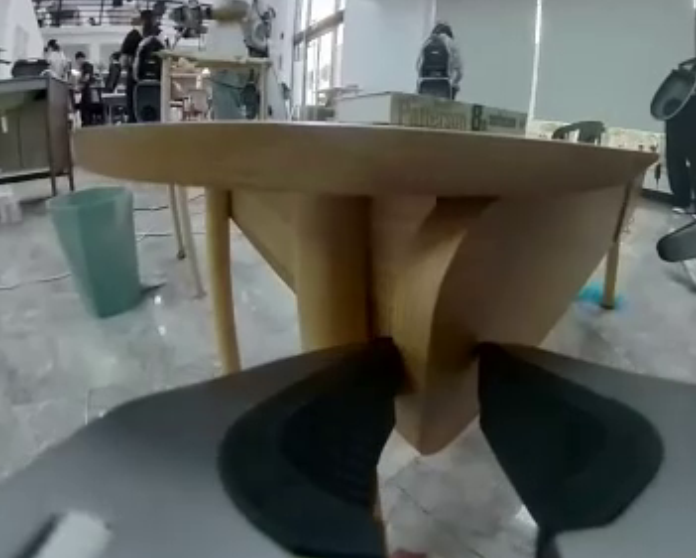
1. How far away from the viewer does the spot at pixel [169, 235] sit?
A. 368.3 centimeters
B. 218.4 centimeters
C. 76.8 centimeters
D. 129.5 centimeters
D.
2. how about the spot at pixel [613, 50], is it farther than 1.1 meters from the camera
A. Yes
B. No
A.
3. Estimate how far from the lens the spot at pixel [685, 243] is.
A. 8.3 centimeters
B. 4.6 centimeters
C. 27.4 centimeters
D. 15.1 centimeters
D.
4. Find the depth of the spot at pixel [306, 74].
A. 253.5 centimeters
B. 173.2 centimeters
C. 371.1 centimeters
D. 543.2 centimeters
D.
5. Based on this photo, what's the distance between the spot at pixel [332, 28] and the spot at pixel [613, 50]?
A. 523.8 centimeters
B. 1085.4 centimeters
A.
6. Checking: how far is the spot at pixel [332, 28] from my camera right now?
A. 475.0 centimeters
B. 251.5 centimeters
A.
